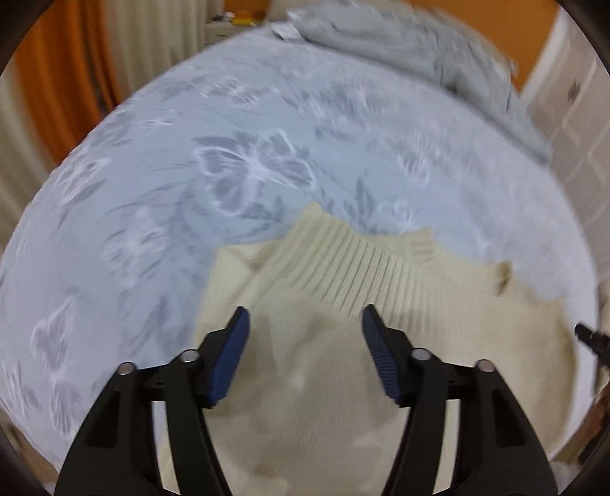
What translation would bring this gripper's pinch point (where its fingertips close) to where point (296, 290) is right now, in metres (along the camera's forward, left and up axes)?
(0.036, 0.005, 0.005)

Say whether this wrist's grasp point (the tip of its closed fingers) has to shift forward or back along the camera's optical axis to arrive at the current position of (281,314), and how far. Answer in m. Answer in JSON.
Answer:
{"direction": "forward", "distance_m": 0.026}

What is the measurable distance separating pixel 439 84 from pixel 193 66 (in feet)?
2.884

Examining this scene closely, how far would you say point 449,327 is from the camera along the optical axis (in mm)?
169

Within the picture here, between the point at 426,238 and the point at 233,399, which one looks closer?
the point at 233,399

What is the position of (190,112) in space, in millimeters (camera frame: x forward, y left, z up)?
(279, 171, 204)

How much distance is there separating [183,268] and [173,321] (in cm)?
4.4

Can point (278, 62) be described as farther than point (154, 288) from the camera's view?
Yes

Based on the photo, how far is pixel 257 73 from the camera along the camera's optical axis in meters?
0.384

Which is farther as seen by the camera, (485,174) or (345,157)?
(485,174)

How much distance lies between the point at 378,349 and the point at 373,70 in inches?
30.95

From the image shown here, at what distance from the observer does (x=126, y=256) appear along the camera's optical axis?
16.3cm

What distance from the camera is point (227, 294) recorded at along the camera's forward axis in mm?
155

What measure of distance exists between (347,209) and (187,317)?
17.4 centimetres

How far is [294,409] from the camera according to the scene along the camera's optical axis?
129 millimetres

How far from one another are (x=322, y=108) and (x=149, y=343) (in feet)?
1.261

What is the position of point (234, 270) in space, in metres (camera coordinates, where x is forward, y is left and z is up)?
(0.164, 0.051, -0.016)

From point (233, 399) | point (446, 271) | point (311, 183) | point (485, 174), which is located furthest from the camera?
point (485, 174)

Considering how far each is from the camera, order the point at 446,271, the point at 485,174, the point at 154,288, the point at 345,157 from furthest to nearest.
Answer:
the point at 485,174, the point at 345,157, the point at 446,271, the point at 154,288

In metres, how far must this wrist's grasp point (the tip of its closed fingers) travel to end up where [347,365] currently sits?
0.060

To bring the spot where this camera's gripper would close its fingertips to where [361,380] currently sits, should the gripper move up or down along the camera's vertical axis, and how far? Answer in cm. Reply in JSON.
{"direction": "down", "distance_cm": 5.9}

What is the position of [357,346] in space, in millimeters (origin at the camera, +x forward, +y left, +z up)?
(157, -38, -71)

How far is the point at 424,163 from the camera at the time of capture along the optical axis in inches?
12.24

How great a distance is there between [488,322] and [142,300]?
31.8cm

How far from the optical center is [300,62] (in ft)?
1.537

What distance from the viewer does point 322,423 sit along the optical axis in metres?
0.126

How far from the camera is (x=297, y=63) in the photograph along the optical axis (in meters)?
0.462
